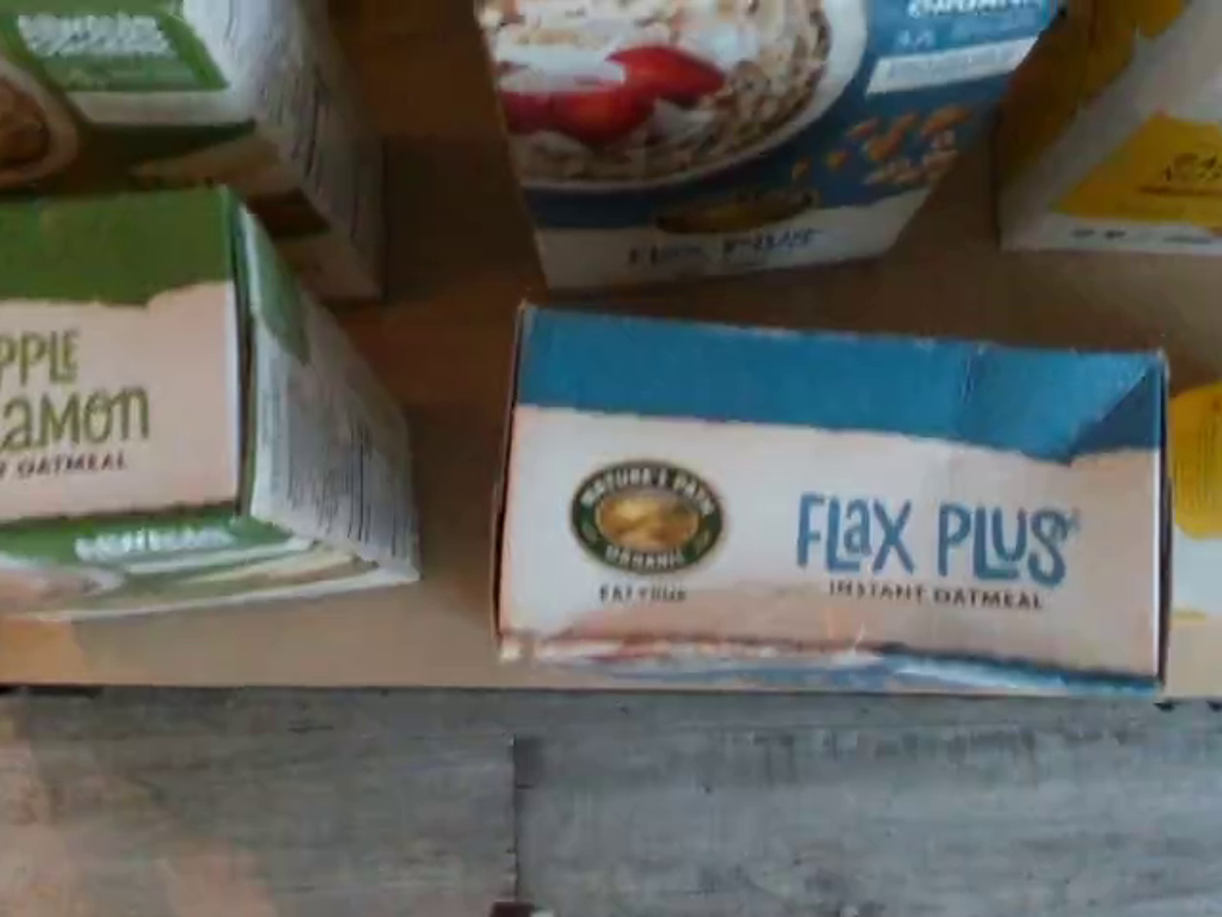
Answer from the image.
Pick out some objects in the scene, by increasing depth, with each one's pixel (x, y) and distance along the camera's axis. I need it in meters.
1. green oatmeal box: [184, 423]; 0.213 m
2. blue oatmeal box: [684, 501]; 0.219 m
3. green oatmeal box: [256, 98]; 0.272 m
4. blue oatmeal box: [650, 140]; 0.290 m
5. yellow oatmeal box: [1110, 136]; 0.337 m

